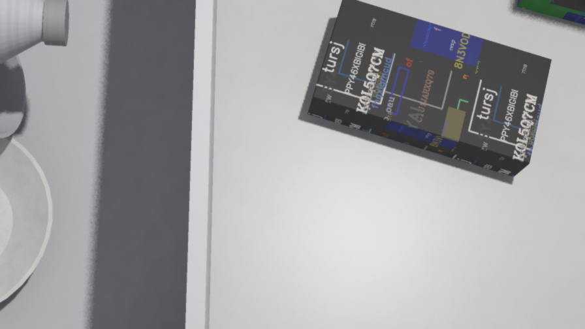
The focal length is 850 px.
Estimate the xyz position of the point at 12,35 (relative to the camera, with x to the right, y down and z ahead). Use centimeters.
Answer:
(-17.2, -7.9, 52.4)

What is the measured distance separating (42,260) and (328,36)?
28.9 centimetres

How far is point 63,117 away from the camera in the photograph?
26.12 inches

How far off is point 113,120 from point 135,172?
0.150 feet

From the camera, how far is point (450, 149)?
2.192 ft

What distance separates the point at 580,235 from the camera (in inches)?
26.55

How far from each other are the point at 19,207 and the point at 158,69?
6.02 inches

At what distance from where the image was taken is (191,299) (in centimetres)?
41.6

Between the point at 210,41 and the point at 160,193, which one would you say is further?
the point at 160,193

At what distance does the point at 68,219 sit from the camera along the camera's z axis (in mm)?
640

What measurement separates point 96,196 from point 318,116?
18.4cm

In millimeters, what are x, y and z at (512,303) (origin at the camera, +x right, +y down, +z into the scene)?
(169, 107, 654)

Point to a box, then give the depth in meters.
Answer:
(431, 87), 0.660 meters

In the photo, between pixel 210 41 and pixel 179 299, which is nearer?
pixel 210 41

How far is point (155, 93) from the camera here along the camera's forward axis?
67.6 cm

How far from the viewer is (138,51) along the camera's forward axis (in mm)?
685

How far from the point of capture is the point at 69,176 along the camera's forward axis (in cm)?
65.0

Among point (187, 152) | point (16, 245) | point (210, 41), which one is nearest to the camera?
point (210, 41)
